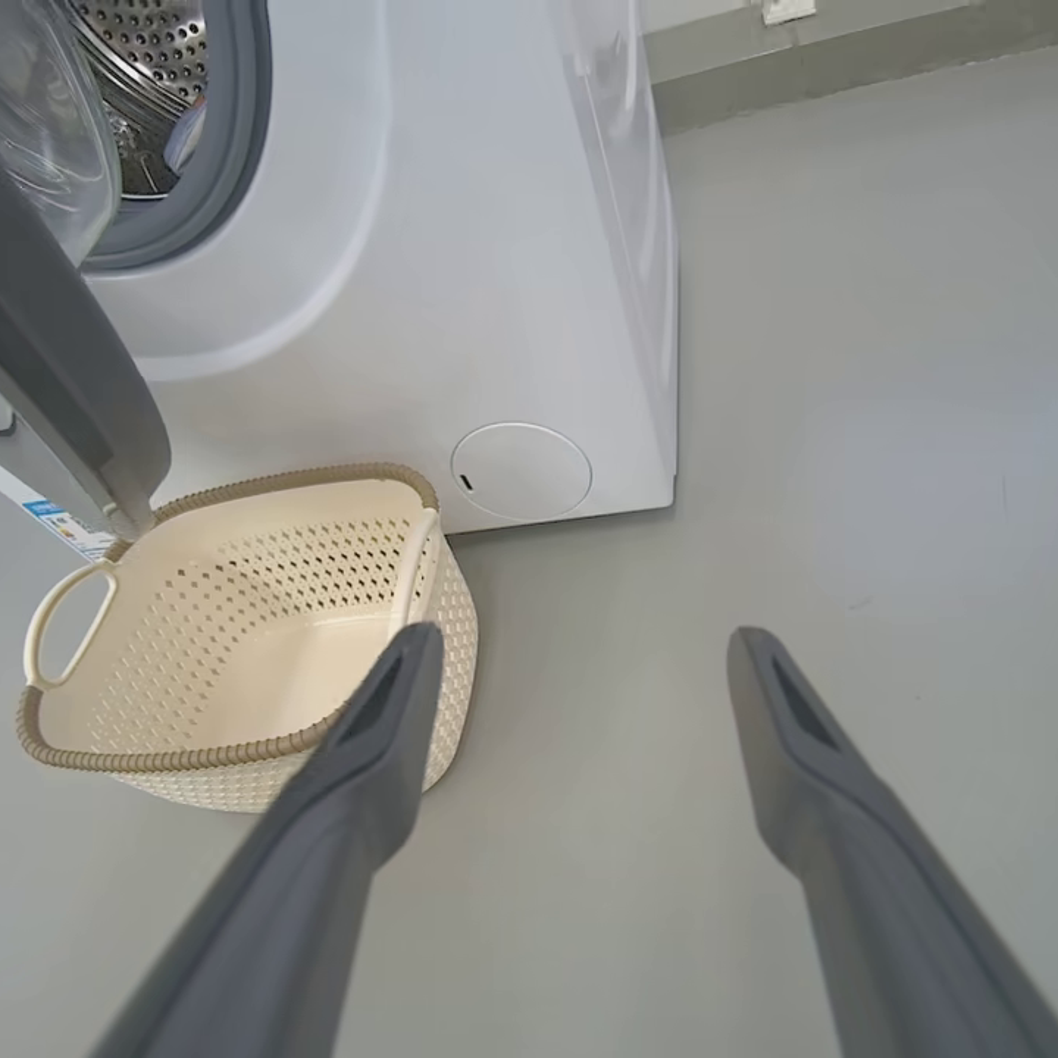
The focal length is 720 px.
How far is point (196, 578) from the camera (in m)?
0.58
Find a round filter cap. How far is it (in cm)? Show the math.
Location: (520, 470)
Edges: (453, 471), (591, 471)
Size in the image = 591 - 453 = 138 px
Real size ~ 10.4 cm
Distance from the camera = focal length * real size / size in the image = 720 * 10.4 / 138 = 54.3 cm
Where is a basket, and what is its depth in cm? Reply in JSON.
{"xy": [210, 758], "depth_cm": 36.2}
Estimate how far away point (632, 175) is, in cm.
49.5
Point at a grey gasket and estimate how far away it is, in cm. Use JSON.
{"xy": [241, 149], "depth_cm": 39.2}
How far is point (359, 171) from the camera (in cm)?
39.2
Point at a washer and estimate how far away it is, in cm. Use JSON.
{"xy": [506, 221], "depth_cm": 38.9}
